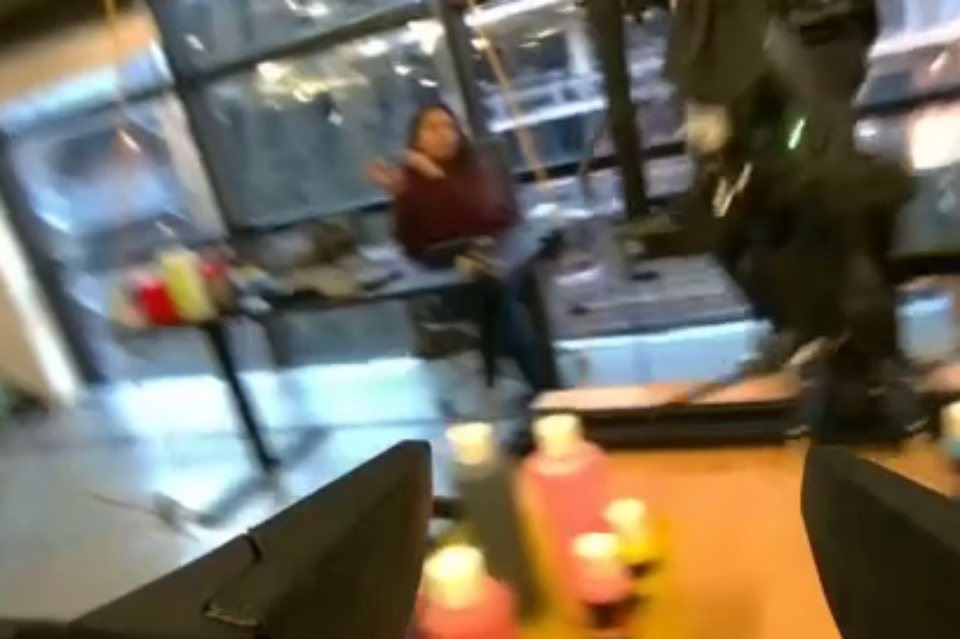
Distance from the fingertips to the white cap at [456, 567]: 12.4 in.
